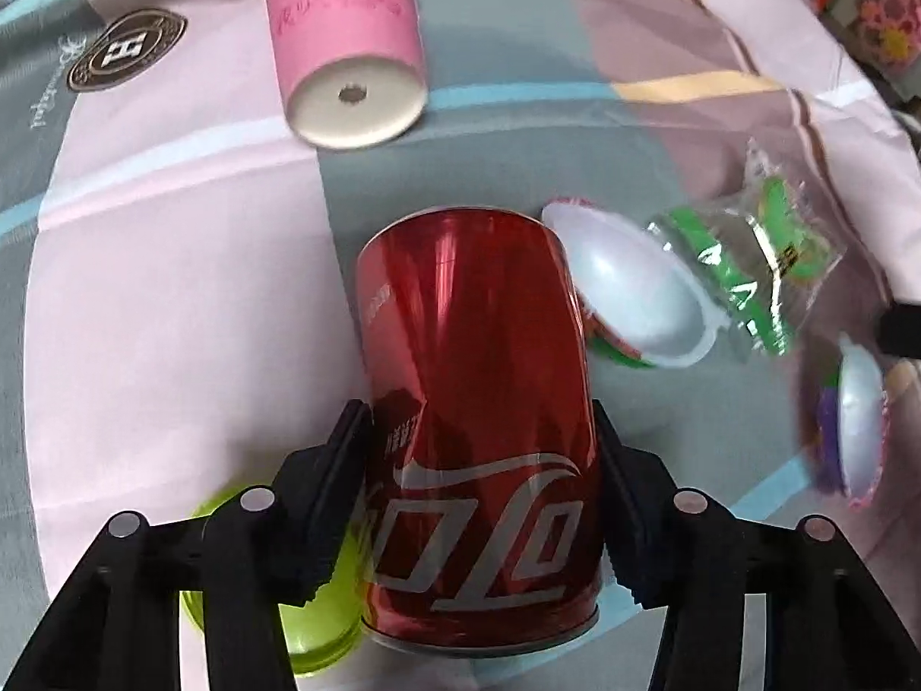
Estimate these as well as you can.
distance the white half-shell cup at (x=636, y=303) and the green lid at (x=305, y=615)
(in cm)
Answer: Close to 13.7cm.
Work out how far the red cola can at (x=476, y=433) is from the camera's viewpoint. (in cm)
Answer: Around 7.9cm.
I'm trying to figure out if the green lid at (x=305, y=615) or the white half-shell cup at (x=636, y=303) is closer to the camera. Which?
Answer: The green lid is closer.
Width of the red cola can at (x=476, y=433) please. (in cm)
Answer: It's about 4.4cm across.
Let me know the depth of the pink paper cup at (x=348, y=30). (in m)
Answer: About 0.133m from the camera.
